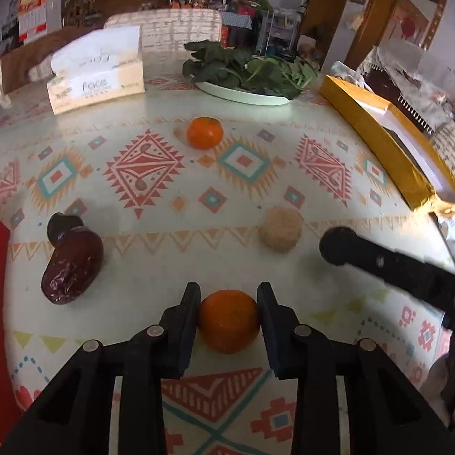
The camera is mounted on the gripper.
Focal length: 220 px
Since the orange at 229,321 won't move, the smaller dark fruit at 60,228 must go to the right in the image to meet it.
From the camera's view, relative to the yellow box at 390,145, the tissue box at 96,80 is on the left.
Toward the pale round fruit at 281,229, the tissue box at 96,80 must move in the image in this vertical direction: down.
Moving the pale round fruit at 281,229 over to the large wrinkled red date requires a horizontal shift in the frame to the left.
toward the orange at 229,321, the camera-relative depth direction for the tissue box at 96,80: closer
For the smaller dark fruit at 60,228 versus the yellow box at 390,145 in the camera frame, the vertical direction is down.
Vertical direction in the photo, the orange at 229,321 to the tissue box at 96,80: up.
